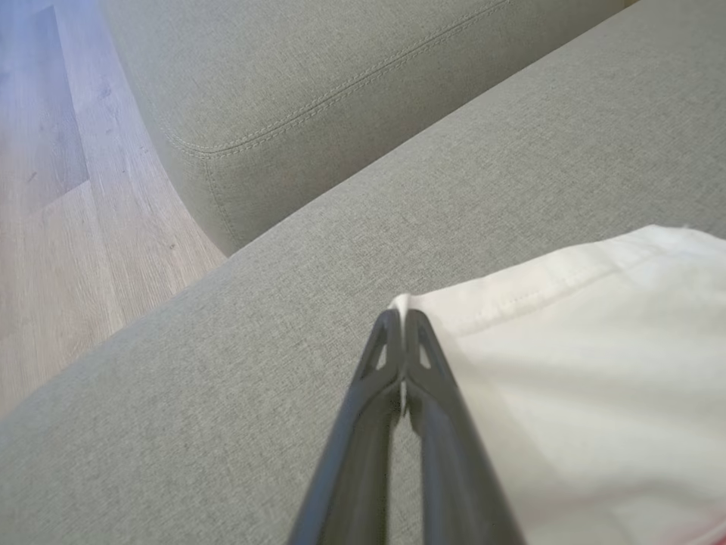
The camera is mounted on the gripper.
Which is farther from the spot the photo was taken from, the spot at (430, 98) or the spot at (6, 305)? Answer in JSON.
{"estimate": "spot at (6, 305)"}
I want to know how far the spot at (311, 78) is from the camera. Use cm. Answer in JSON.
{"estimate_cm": 33.7}
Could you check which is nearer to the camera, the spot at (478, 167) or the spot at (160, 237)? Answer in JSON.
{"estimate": "spot at (478, 167)"}
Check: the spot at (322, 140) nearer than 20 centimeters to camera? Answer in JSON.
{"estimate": false}
